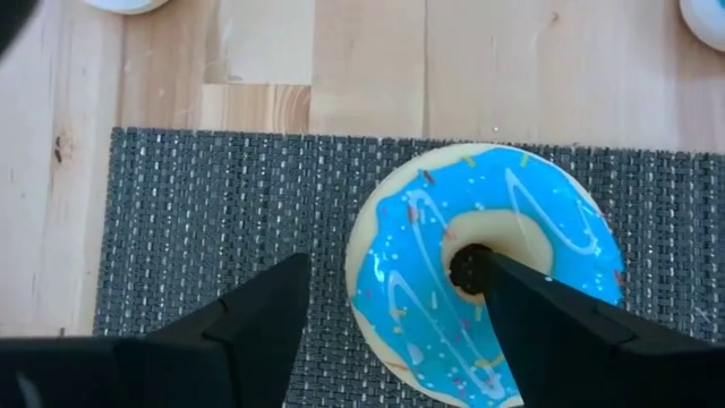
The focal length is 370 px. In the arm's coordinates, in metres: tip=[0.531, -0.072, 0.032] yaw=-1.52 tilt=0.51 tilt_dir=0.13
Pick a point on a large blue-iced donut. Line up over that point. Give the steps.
Large blue-iced donut: pixel (436, 306)
Where the gripper would land: (399, 272)
Error right in the picture ≈ 0.011 m
Error up in the picture ≈ -0.010 m
Picture right, in the arm's axes = (cos(yaw), sin(yaw)) = (cos(-1.52), sin(-1.52)) = (0.051, -0.999)
Picture up, in the arm's axes = (-sin(yaw), cos(yaw)) = (0.999, 0.051)
Move = error right · picture right + error up · picture up = 0.011 · (0.051, -0.999) + (-0.010) · (0.999, 0.051) = (-0.009, -0.011) m
Target = tip + move = (0.531, -0.072) + (-0.009, -0.011) = (0.522, -0.083) m
Length of the move = √((-0.009)² + (-0.011)²) = 0.014 m
Already lined up (within 0.02 m)? 0.014 < 0.02, so yes
